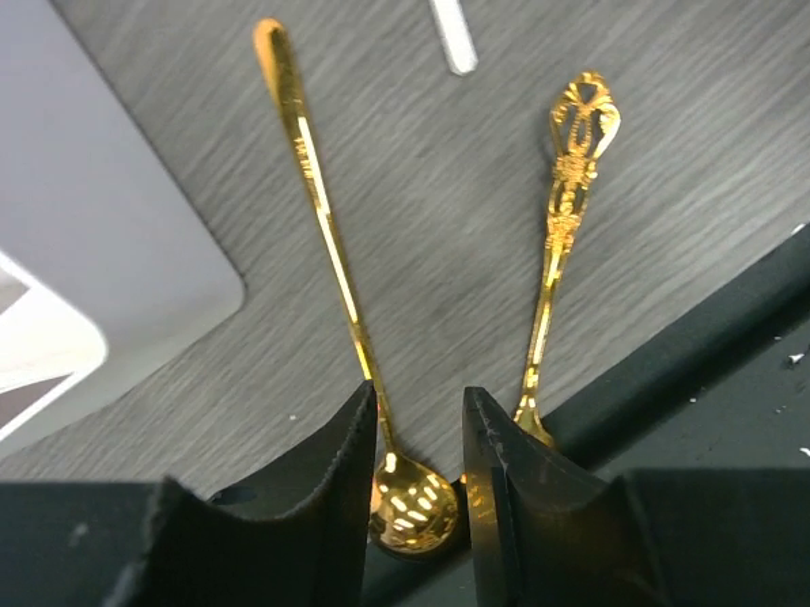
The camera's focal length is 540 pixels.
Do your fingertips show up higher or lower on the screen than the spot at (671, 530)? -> Higher.
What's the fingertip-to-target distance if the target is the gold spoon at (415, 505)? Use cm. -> 7.3 cm.
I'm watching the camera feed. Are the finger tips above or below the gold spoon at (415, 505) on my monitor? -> Above.
